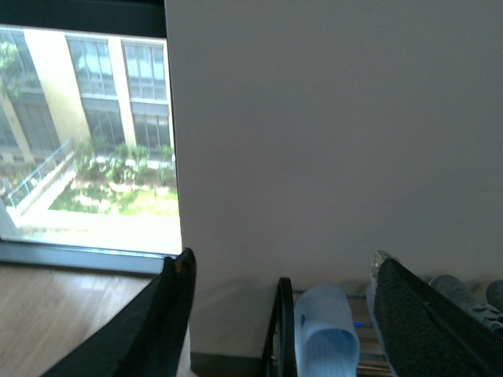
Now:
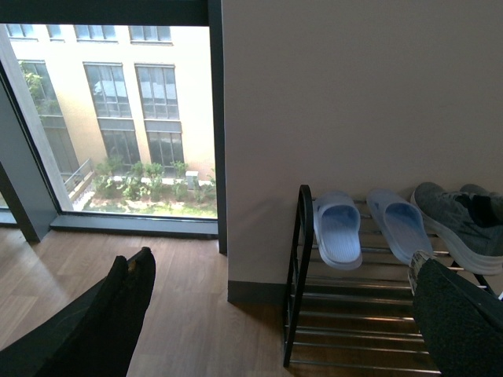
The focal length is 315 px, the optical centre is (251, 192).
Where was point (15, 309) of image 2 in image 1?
out of view
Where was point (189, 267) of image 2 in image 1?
hidden
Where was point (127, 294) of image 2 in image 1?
on the gripper
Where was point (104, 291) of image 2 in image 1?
on the gripper
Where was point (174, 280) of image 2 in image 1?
hidden
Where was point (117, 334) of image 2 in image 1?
on the gripper
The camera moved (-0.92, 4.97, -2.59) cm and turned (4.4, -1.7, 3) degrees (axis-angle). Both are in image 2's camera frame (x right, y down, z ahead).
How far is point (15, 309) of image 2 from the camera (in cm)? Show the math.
Same point in image 1: out of view, so can't triangulate
Depth ≈ 97.8 cm
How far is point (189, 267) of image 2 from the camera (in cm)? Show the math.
Same point in image 1: hidden, so can't triangulate
Depth ≈ 110.8 cm
